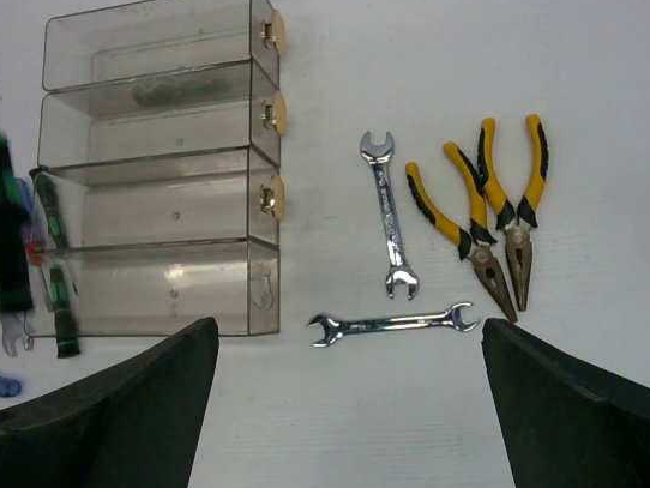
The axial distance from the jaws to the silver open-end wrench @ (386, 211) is 22.8cm.
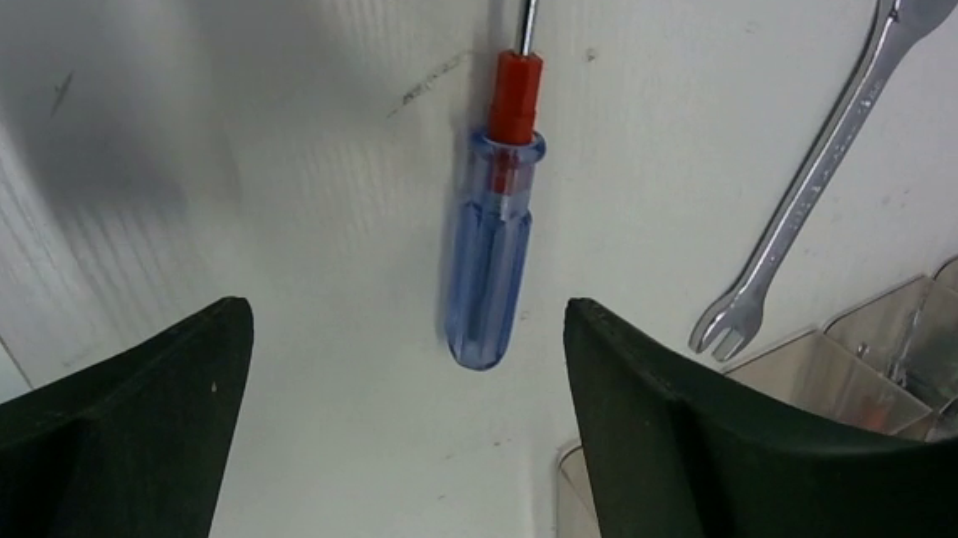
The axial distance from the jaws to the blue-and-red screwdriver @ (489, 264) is 3.4cm.
